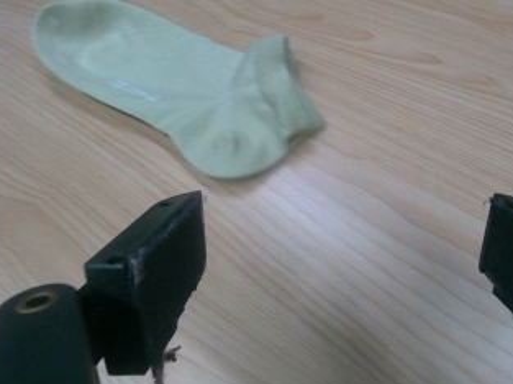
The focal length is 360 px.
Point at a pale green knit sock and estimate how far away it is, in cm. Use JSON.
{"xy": [220, 96], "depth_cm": 20.7}
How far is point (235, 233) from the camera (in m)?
0.171
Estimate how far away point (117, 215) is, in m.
0.180
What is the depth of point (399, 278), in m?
0.156
